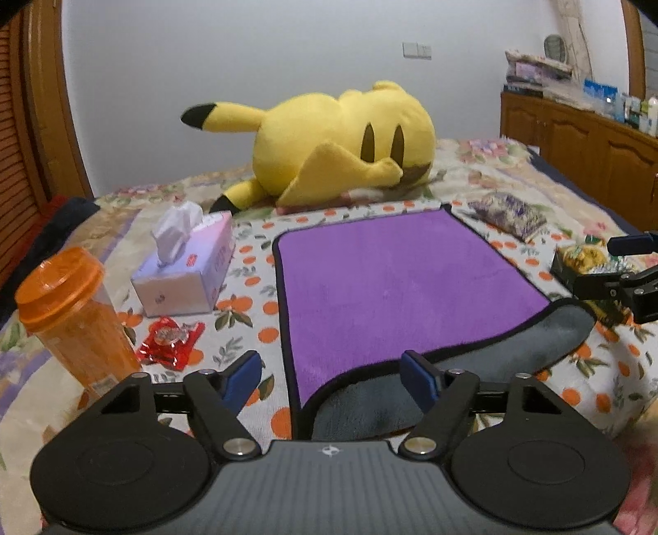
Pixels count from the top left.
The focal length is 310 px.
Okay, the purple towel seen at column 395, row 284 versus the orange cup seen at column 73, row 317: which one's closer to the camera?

The orange cup.

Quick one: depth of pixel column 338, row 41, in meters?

1.205 meters.

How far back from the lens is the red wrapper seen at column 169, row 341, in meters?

0.266 meters.

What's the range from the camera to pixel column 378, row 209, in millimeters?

516 millimeters.

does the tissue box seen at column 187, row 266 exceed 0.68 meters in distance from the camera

No.

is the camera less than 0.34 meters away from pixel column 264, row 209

No.

